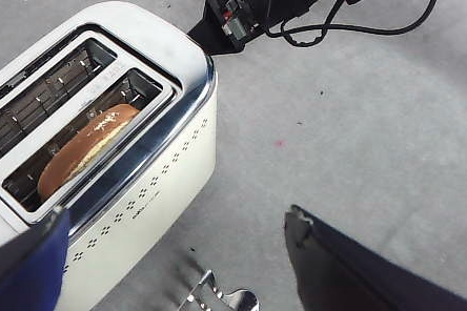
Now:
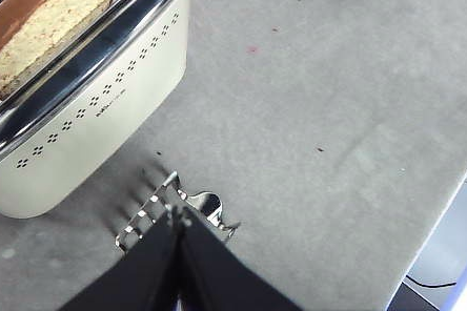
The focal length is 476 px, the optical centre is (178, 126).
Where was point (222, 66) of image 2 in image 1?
[251, 160]
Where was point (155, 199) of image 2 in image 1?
[191, 298]
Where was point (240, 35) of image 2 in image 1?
[266, 129]
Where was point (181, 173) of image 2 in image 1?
[216, 270]
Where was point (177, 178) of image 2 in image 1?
[212, 275]
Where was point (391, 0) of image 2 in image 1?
[412, 90]
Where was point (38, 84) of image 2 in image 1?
[80, 193]
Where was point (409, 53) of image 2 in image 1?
[435, 141]
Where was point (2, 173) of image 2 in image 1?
hidden
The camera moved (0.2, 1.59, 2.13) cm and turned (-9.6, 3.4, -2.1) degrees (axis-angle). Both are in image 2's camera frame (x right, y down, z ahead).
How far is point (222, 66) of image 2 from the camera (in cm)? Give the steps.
In image 1: (251, 160)
Lens distortion: small
Without the rotation = (251, 160) rotated by (9.6, -3.4, 2.1) degrees = (223, 82)
Shift in y = 82 - 66 = 16 px
Pixels from centre = 82 - 126 = -44 px
Depth = (focal length * move down - pixels from centre * move ahead) / shift = (476 * 1.59 - (-44) * 2.13) / 16 = (756.84 - (-93.72)) / 16 = 850.56 / 16 = 53.2 cm
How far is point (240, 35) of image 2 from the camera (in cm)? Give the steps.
In image 1: (266, 129)
Lens distortion: small
Without the rotation = (266, 129) rotated by (9.6, -3.4, 2.1) degrees = (239, 52)
Shift in y = 52 - 35 = 17 px
Pixels from centre = 52 - 126 = -74 px
Depth = (focal length * move down - pixels from centre * move ahead) / shift = (476 * 1.59 - (-74) * 2.13) / 17 = (756.84 - (-157.62)) / 17 = 914.46 / 17 = 53.8 cm
